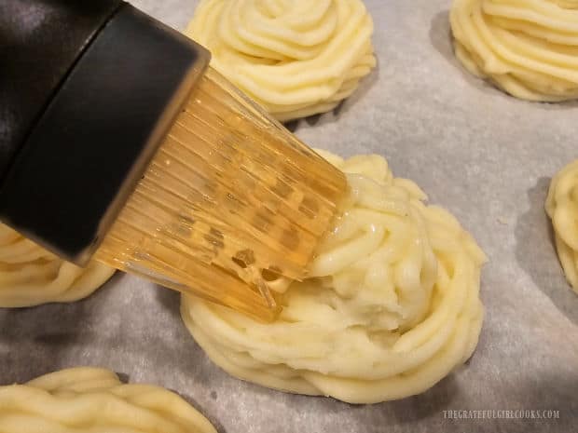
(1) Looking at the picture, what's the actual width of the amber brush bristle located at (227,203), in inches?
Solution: Just about 1.5 inches.
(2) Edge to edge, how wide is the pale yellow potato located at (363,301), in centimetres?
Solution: The pale yellow potato located at (363,301): about 6.0 centimetres.
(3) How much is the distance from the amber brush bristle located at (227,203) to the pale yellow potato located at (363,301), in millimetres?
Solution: roughly 38 millimetres
